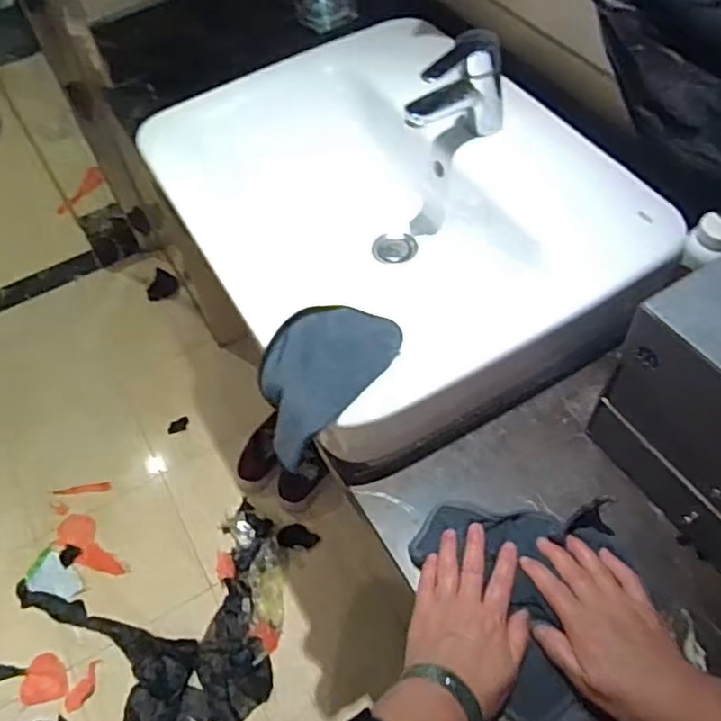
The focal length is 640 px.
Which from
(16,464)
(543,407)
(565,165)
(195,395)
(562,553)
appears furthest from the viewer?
(195,395)

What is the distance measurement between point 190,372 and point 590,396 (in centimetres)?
124.2

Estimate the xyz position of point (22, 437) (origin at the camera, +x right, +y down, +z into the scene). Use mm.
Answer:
(-823, 187, 1547)

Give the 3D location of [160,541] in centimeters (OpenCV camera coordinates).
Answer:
(-43.4, 39.3, 137.7)

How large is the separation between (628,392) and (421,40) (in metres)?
0.571

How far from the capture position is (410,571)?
1.905ft

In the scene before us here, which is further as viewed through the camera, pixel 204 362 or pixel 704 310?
pixel 204 362

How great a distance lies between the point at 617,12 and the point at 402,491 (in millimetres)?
500

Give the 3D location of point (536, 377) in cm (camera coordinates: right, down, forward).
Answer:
(18.2, 1.8, 66.9)

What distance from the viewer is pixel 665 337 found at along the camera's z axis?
1.557 ft

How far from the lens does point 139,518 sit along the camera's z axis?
1.403 m

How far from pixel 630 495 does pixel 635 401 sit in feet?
0.344

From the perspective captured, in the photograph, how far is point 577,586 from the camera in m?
0.539

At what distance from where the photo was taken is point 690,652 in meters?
0.527

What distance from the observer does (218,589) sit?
1.301 metres

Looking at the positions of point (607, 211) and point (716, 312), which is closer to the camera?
point (716, 312)

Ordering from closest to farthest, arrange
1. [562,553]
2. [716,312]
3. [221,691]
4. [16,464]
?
[716,312] < [562,553] < [221,691] < [16,464]

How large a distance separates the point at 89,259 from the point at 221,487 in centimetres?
88.2

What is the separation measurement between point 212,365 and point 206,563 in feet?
1.870

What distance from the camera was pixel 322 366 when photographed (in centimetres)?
58.1

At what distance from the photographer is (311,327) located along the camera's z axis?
62.4cm

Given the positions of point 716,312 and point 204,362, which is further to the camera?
point 204,362

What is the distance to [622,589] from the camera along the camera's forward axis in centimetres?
53.5
